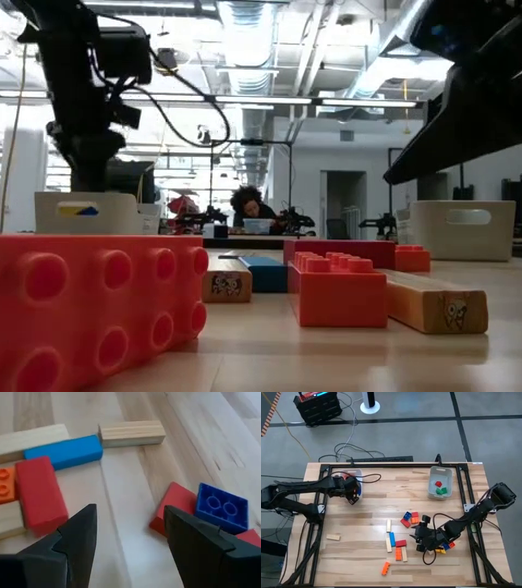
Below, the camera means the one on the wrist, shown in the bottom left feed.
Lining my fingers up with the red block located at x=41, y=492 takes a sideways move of 6.7 cm left.
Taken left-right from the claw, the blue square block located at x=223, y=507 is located 9.0 cm right.
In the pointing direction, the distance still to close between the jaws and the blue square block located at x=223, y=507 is 6.5 cm.
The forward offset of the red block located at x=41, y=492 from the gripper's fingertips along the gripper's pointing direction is 4.8 cm.
